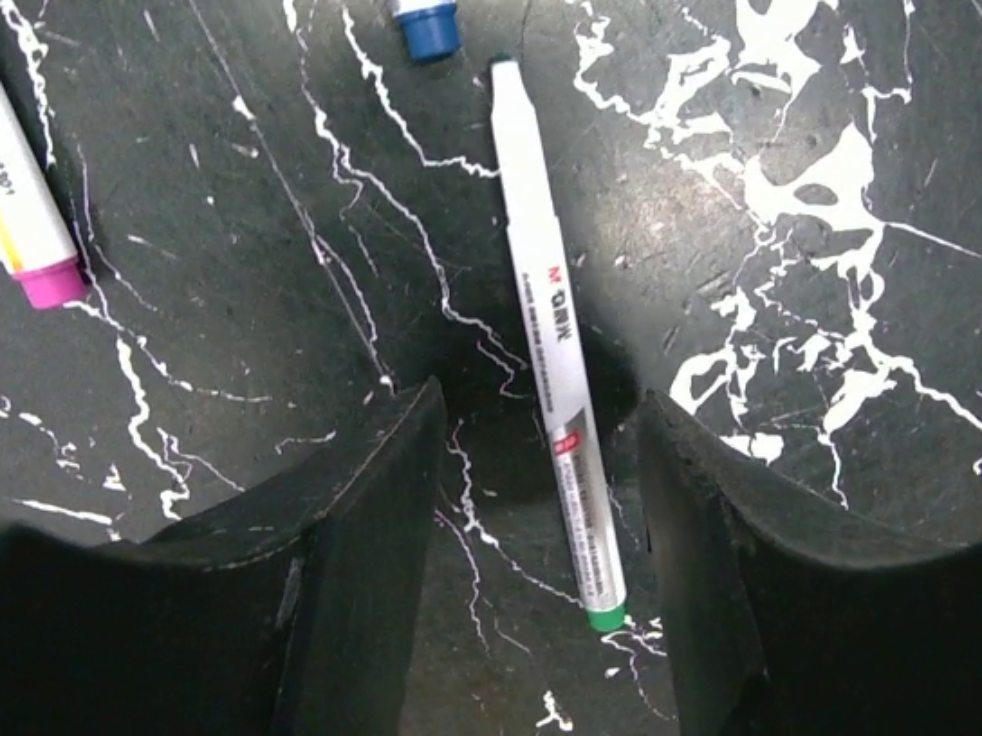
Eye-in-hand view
Question: If this image were projected onto a thin translucent screen, which side of the pink-ended pen at column 29, row 235 would the white pen at column 535, row 231 seem to be on, left or right, to someone standing beside the projector?
Answer: right

Question: Is the pink-ended pen at column 29, row 235 neither right of the centre nor in the exact middle of the photo?
Answer: yes

